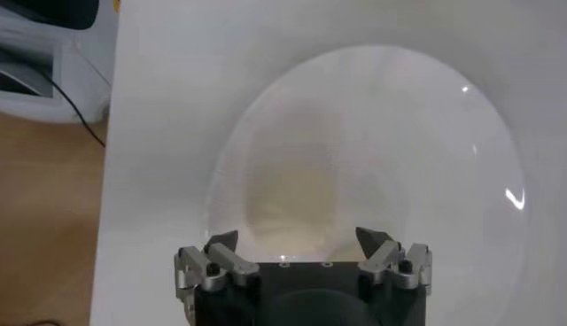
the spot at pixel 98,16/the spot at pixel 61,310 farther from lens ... the spot at pixel 61,310
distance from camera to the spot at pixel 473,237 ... 0.303 m
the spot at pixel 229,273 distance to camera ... 0.153 m
